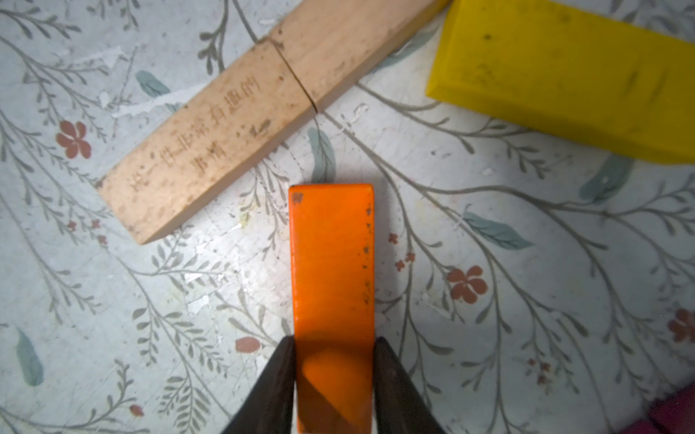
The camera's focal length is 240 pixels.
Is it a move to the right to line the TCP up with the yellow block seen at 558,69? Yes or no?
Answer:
Yes
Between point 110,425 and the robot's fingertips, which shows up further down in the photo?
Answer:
Point 110,425
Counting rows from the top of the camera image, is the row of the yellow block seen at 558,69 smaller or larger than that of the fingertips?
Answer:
Smaller
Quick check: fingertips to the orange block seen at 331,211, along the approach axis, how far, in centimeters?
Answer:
Approx. 1.0 cm
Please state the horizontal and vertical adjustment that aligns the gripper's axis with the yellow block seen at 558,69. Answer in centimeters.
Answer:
6.7 cm to the right, 9.1 cm up
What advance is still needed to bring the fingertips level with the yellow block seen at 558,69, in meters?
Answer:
Approx. 0.023 m
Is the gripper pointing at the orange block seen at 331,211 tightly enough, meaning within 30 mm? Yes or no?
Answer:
No
